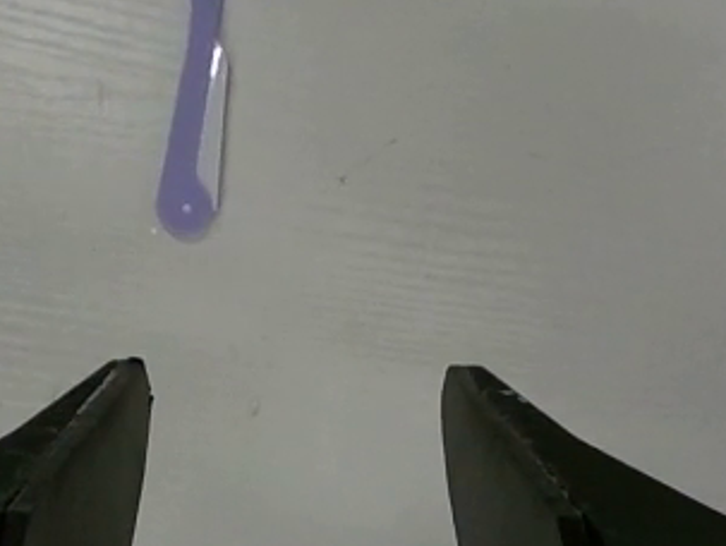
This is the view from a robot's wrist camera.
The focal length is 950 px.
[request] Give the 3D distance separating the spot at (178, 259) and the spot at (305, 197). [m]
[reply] 0.039 metres
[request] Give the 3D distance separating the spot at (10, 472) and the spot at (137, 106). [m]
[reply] 0.178 metres
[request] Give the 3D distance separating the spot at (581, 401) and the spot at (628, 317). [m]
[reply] 0.028 metres
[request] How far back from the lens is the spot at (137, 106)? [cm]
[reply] 25.7 centimetres.
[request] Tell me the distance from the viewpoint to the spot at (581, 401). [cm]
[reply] Approximately 27.6 centimetres.
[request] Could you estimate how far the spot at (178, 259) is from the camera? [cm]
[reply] Roughly 25.8 centimetres.
